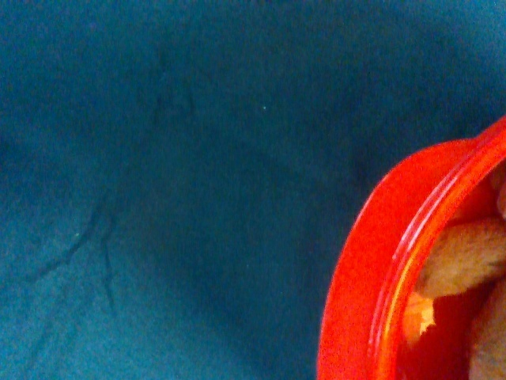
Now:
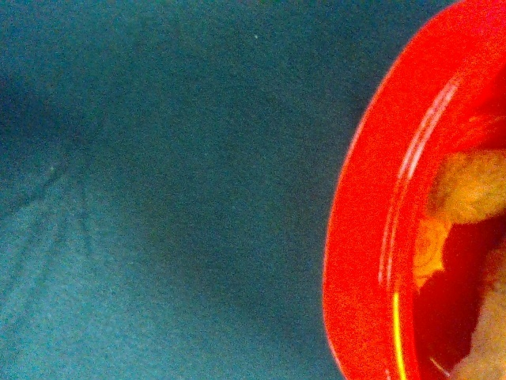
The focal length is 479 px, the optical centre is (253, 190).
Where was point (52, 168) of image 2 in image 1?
[77, 233]
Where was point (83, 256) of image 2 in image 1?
[108, 315]
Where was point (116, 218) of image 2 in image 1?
[138, 279]
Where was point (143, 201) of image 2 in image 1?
[163, 263]
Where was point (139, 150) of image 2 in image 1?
[158, 215]
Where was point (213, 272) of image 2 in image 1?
[229, 328]
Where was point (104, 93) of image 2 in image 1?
[125, 163]
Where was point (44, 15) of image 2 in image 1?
[66, 91]
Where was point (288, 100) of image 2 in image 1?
[296, 166]
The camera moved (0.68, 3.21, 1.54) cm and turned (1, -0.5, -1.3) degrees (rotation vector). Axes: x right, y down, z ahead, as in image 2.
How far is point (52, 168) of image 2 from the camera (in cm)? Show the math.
Match in image 1: (77, 233)
Lens distortion: small
With the camera's turn undone = (77, 233) rotated by (-1, 0.5, 1.3) degrees = (80, 237)
Shift in y = 237 − 168 = 69 px
Pixels from centre = 237 − 190 = 47 px
Depth = (focal length × move down − pixels from centre × move ahead) / shift = (479 × 3.21 − 47 × 1.54) / 69 = (1537.59 − 72.38) / 69 = 1465.21 / 69 = 21.2 cm
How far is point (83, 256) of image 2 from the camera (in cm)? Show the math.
Match in image 1: (108, 315)
Lens distortion: small
With the camera's turn undone = (108, 315) rotated by (-1, 0.5, 1.3) degrees = (109, 320)
Shift in y = 320 − 256 = 64 px
Pixels from centre = 320 − 190 = 130 px
Depth = (focal length × move down − pixels from centre × move ahead) / shift = (479 × 3.21 − 130 × 1.54) / 64 = (1537.59 − 200.2) / 64 = 1337.39 / 64 = 20.9 cm
